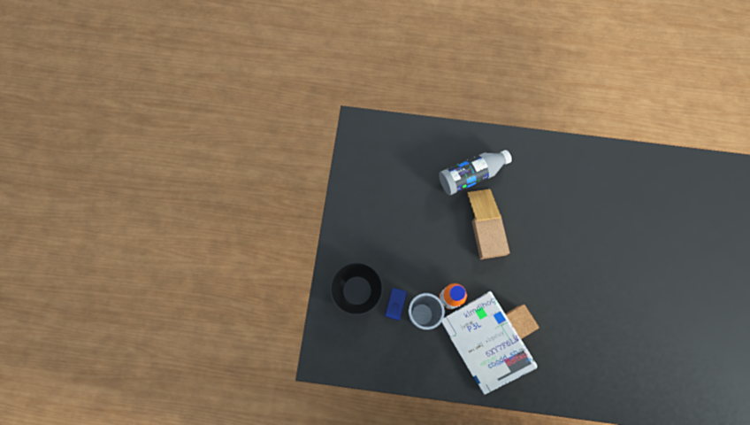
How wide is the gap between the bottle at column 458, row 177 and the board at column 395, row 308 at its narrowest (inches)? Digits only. 9.5
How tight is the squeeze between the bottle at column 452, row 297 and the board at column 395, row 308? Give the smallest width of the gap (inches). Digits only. 2.9
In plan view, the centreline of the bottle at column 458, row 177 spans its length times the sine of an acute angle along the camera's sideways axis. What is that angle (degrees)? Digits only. 64
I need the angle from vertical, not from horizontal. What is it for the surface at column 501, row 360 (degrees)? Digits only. 65
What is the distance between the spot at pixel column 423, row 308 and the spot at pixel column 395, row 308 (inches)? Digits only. 2.4
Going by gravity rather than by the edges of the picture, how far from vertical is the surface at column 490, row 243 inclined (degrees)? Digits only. 90
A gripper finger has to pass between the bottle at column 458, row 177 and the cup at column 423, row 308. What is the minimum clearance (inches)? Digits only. 9.6
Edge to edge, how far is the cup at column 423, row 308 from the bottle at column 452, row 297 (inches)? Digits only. 0.5
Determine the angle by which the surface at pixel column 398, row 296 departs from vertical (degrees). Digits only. 90
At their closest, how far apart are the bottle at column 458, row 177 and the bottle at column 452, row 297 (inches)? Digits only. 8.2
